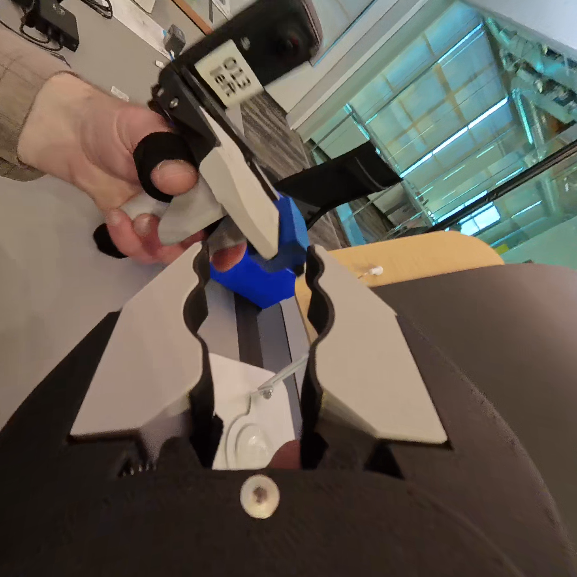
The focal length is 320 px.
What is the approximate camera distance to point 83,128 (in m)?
0.19

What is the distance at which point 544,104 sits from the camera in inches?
175.01

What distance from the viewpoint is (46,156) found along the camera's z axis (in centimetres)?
20.5

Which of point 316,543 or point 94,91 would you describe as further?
point 94,91

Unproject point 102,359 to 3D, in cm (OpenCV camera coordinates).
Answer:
(-4.6, 1.7, 7.4)

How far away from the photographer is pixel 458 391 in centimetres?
7.7

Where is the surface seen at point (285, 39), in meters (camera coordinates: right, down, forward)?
(-0.004, -0.154, 0.192)

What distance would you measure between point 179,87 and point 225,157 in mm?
50

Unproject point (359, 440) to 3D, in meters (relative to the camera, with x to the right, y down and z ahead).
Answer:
(0.013, 0.030, 0.067)

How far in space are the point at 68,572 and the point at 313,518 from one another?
3.4 centimetres

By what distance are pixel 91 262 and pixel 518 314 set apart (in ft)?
1.49

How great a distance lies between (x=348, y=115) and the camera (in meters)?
5.01

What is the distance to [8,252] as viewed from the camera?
272 millimetres

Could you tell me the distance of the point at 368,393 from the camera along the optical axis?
73 mm

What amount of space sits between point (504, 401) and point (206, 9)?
2083mm

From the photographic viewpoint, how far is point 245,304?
1.708ft

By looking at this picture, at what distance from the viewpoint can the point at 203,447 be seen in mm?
325

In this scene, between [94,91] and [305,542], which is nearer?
[305,542]

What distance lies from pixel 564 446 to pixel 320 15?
549.5cm
